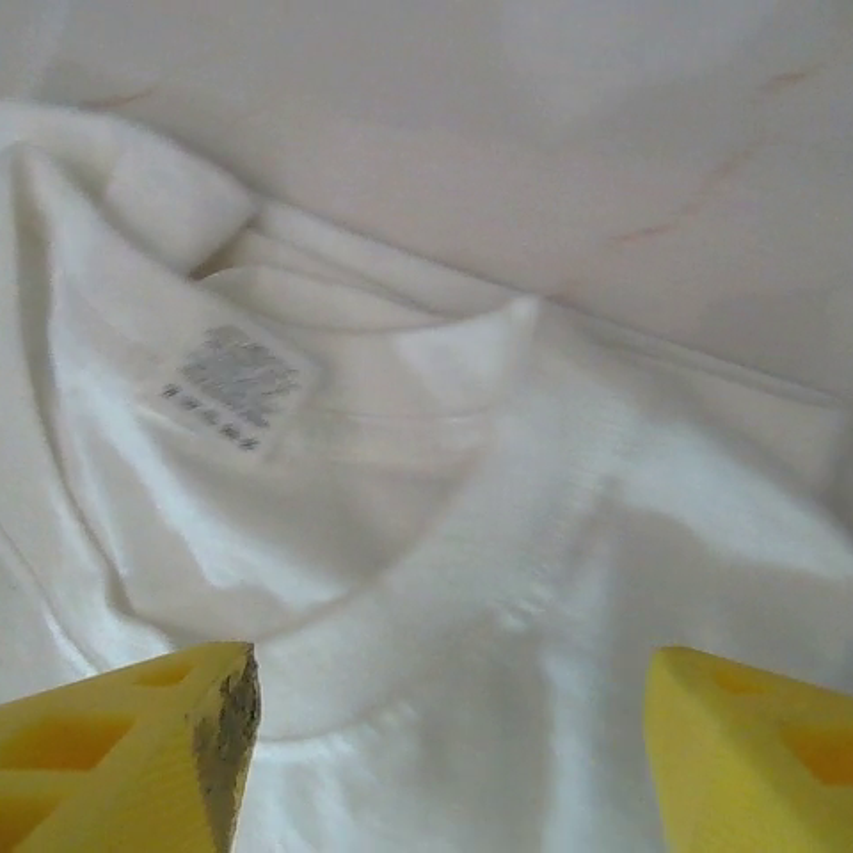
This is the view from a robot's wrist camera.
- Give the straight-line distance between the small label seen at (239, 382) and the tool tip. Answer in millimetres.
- Estimated at 85 millimetres.
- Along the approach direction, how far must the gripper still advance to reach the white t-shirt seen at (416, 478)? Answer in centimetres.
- 6.2 centimetres or so.
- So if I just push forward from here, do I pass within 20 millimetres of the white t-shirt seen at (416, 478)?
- Yes
